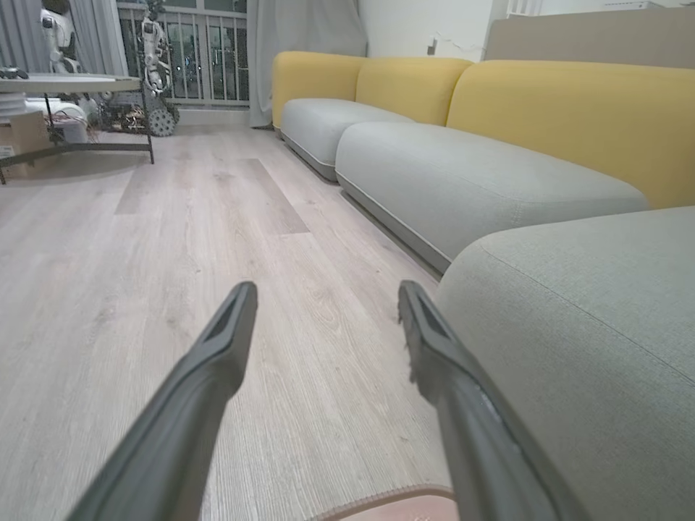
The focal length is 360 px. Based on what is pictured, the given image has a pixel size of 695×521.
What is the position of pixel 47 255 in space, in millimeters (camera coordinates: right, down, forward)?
(-944, -16, 1062)

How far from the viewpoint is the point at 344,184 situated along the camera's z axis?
170.3 cm

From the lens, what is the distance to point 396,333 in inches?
35.08

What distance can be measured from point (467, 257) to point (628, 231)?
284mm

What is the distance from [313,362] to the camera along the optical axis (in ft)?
2.577

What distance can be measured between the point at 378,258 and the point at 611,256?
75.4 centimetres

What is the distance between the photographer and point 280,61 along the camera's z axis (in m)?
2.610

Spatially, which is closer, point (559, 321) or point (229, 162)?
point (559, 321)

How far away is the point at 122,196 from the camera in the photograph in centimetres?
153.7

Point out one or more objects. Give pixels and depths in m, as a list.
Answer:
- seat (636,347): 0.392 m

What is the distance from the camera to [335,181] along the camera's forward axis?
194.1 cm

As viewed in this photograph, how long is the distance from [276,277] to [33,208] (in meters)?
1.113

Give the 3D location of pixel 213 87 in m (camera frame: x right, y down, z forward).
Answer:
(-1.286, -1.664, 3.296)

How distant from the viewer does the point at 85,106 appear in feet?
8.300

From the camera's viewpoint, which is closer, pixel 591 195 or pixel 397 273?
pixel 591 195

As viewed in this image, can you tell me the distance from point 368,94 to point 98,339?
2.391 m

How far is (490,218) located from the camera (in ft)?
2.900

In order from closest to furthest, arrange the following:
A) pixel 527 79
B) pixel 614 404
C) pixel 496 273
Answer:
pixel 614 404 < pixel 496 273 < pixel 527 79
